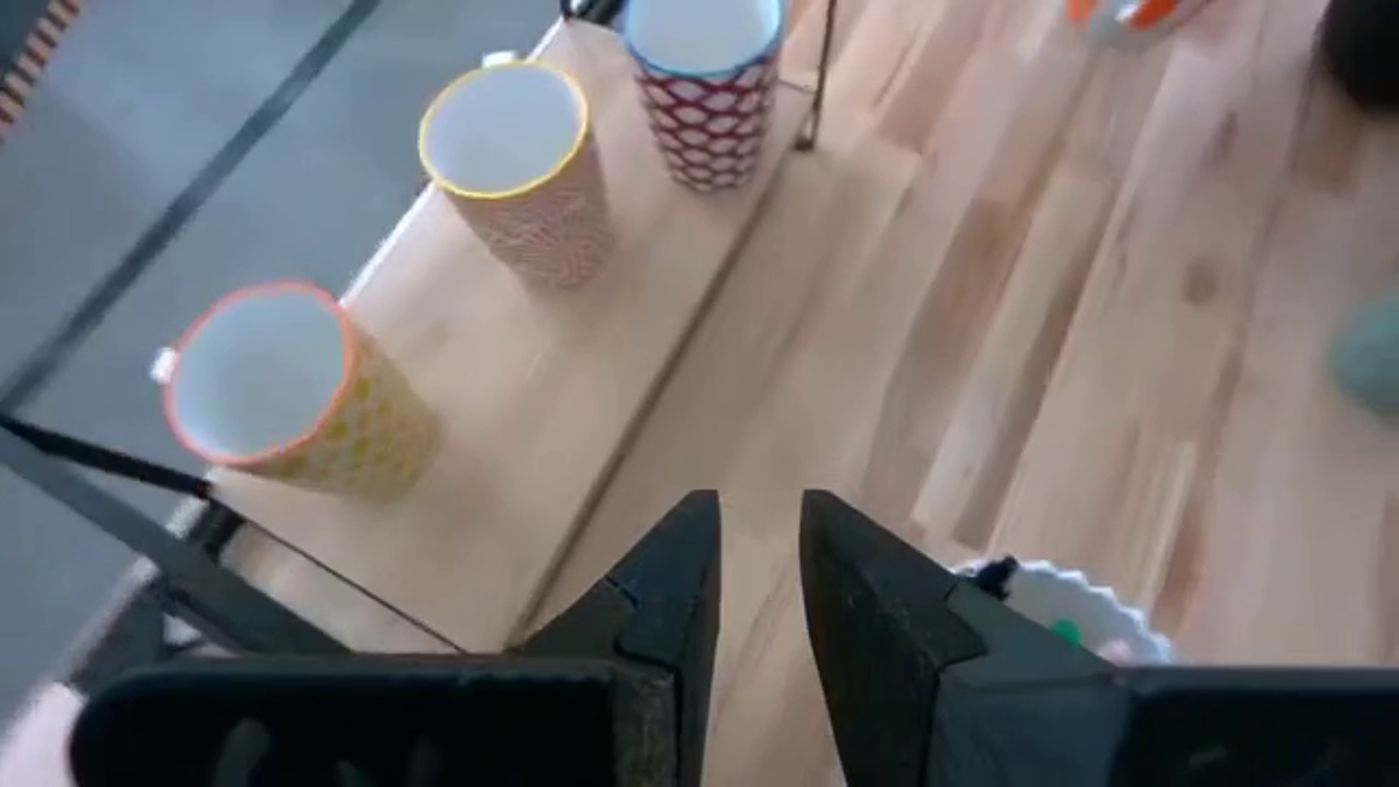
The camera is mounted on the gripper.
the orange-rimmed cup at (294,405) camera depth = 12.8 in
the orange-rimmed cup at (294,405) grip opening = 3.3 in
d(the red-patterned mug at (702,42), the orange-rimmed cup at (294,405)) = 10.9 in
